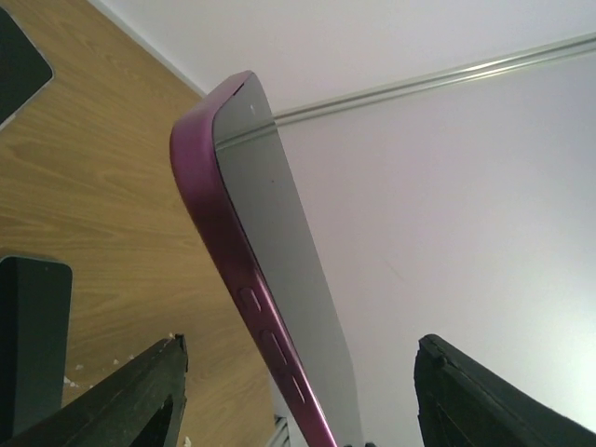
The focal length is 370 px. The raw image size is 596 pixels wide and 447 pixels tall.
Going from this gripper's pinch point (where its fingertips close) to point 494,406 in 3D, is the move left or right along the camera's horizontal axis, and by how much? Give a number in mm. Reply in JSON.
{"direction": "right", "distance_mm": 32}

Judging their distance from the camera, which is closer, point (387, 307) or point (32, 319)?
point (32, 319)

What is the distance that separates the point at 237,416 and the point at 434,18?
2.557 ft

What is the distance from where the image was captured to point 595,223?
737 mm

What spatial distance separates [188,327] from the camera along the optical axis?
1.800ft

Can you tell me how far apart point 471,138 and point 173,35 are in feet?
2.10

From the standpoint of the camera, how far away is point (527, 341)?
2.448 ft

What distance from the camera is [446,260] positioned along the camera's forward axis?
31.57 inches

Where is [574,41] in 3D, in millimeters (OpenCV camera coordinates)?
(578, -387, 754)

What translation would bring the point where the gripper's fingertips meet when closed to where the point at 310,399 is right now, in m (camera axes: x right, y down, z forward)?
(0.002, 0.005, -0.011)

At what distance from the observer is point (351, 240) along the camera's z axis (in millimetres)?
860

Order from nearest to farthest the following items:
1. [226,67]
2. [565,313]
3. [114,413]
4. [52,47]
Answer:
[114,413], [52,47], [226,67], [565,313]

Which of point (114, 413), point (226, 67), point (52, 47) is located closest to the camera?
point (114, 413)

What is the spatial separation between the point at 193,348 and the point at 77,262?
9.41 inches

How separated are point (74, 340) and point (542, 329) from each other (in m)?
0.82

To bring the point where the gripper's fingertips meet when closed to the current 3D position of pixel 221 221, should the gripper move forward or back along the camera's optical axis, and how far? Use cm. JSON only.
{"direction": "back", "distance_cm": 3.5}

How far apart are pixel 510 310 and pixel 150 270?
709 mm

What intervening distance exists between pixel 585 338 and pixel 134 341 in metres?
0.83

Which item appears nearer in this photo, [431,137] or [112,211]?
[112,211]

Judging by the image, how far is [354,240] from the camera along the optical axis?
0.86m

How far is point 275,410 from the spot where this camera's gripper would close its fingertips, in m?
0.81

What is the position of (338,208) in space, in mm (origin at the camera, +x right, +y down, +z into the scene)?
(100, -46, 875)

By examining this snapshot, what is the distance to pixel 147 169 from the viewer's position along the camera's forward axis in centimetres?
51.6

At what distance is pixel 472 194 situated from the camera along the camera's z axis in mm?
800

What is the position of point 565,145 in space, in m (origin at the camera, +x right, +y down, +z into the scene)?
(0.567, -0.172, 0.762)

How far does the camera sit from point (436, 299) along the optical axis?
0.80 meters

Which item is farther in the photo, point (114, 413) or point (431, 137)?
point (431, 137)
